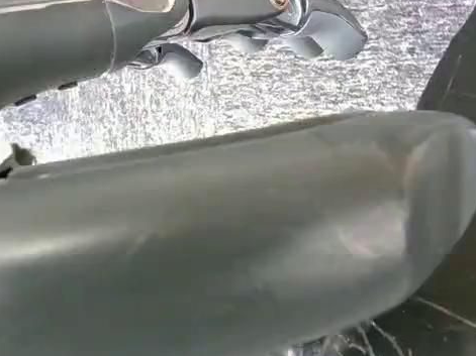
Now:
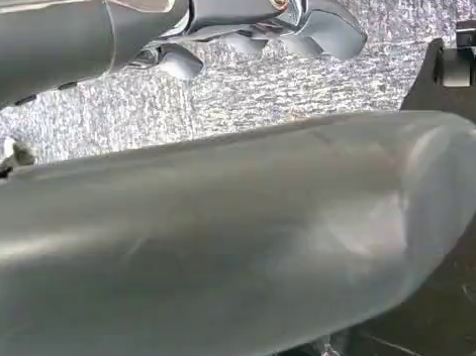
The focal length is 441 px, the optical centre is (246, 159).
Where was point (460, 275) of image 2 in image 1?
out of view
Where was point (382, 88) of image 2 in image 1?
[411, 51]
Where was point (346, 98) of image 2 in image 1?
[371, 58]
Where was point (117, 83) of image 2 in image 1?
hidden
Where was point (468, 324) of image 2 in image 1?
out of view
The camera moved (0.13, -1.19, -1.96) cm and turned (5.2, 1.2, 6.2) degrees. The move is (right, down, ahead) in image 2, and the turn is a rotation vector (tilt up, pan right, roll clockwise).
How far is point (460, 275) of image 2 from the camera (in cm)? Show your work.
In image 1: out of view, so can't triangulate
Depth by eye ≈ 10.4 cm
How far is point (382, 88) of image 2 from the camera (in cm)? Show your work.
In image 1: (411, 51)
Lens distortion: small
With the camera's turn undone = (411, 51) rotated by (-5.2, -1.2, -6.2) degrees = (387, 77)
Parallax in y = 77 - 88 = -11 px
Pixels from centre = 77 - 159 = -82 px
Depth = (focal length * move down - pixels from centre * move ahead) / parallax = (441 * (-1.19) - (-82) * (-1.96)) / (-11) = (-524.79 - 160.72) / (-11) = -685.51 / (-11) = 62.3 cm
